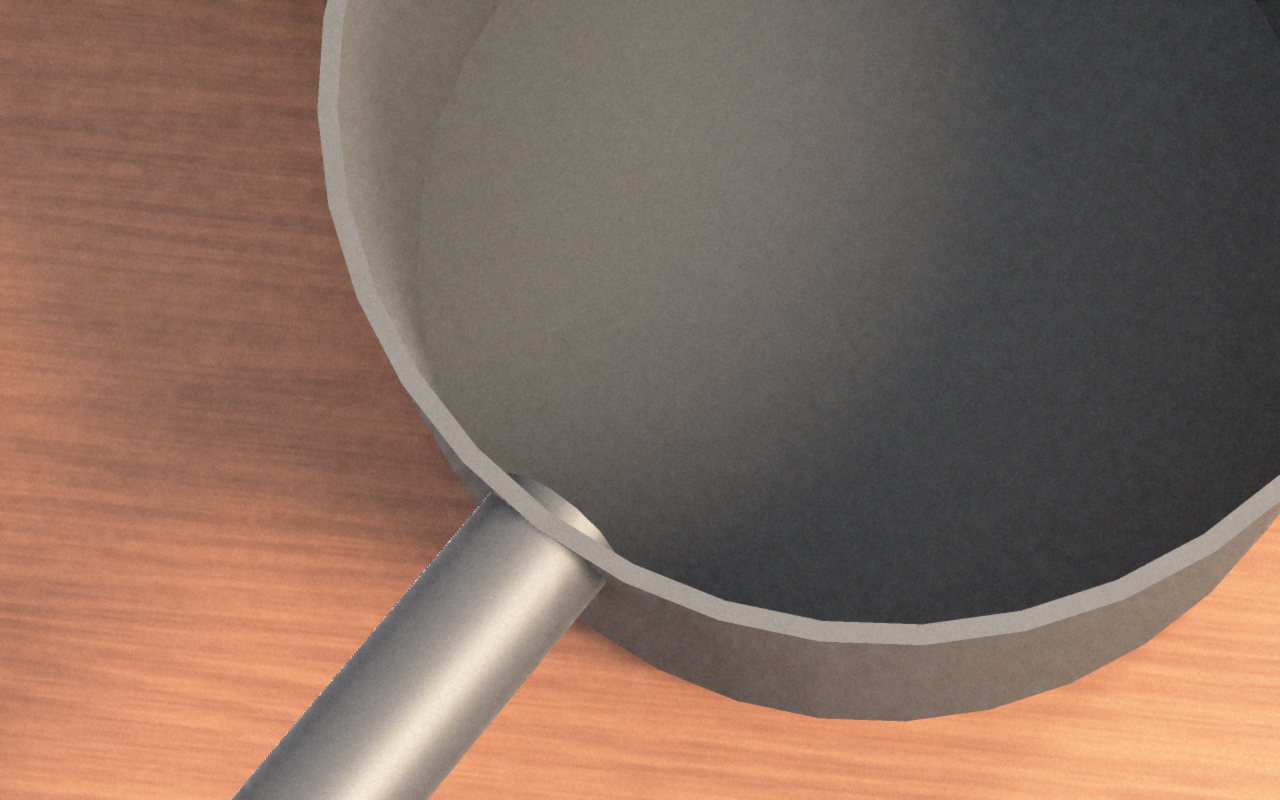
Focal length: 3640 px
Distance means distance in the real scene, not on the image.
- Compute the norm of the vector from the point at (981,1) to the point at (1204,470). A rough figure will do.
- ~4 inches
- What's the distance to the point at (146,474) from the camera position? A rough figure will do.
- ~25 inches
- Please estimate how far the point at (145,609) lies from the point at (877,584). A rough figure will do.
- ~5 inches
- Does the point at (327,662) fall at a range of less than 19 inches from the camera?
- nope
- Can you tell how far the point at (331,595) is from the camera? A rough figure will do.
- ~24 inches
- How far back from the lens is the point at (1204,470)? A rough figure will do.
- ~24 inches
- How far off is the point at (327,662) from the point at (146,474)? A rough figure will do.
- ~2 inches
